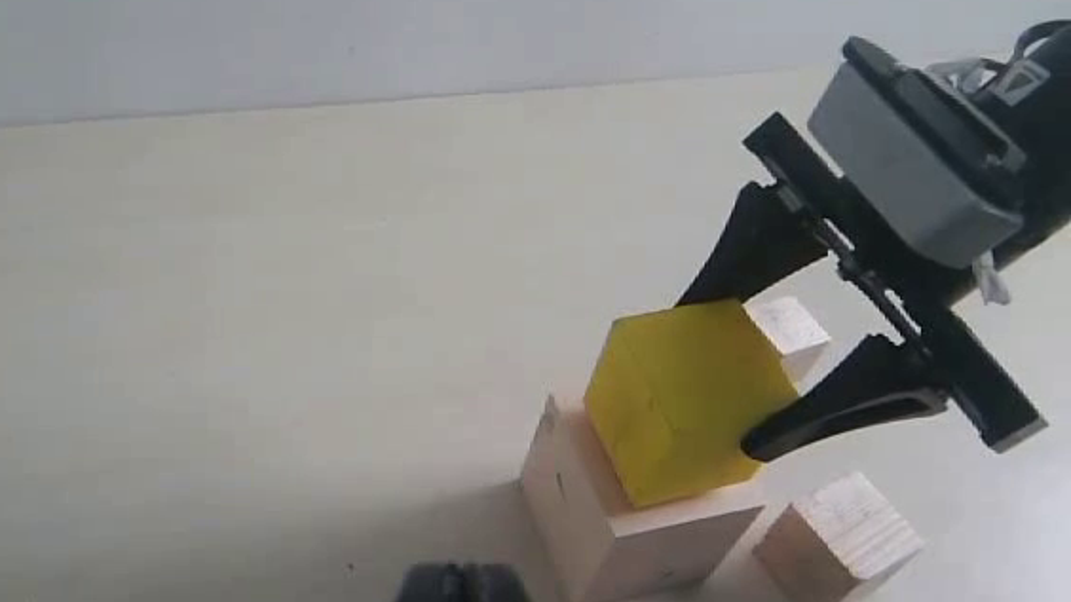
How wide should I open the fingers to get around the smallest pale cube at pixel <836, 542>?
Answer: about 2.7 in
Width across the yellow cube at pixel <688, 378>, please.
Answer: about 3.3 in
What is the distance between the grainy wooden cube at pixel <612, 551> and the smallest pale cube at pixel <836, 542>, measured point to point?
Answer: about 4.8 in
